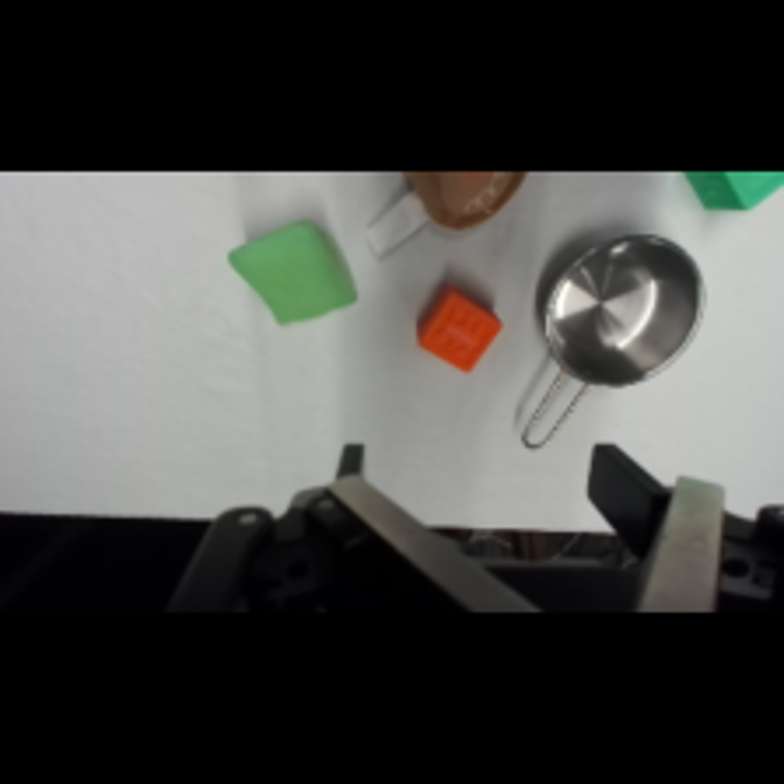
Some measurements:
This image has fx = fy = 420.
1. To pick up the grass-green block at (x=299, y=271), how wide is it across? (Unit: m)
Something like 0.082 m.
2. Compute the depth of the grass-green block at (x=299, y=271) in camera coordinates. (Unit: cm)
About 37.0 cm.
